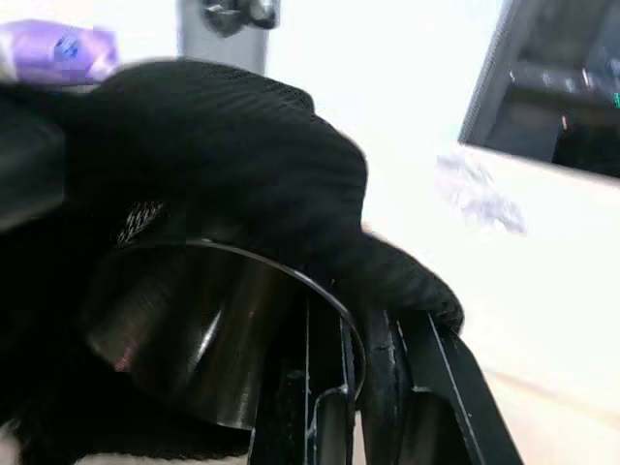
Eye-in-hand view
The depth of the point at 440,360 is 6.2 centimeters.
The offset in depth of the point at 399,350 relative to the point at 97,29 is -46.5 centimeters.
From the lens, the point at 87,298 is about 8.1 centimeters away.
